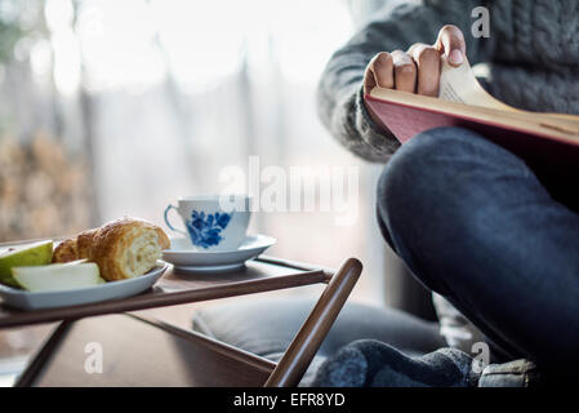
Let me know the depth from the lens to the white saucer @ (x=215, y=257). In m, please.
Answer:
Approximately 1.032m.
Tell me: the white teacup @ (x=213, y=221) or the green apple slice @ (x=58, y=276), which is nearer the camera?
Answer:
The green apple slice.
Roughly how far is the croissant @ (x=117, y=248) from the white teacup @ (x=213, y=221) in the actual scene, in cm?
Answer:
Approximately 16.3cm.
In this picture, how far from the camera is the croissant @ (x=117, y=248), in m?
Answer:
Approximately 0.927m.
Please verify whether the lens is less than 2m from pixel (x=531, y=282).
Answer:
Yes.
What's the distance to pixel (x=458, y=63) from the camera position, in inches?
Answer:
Approximately 39.9in.
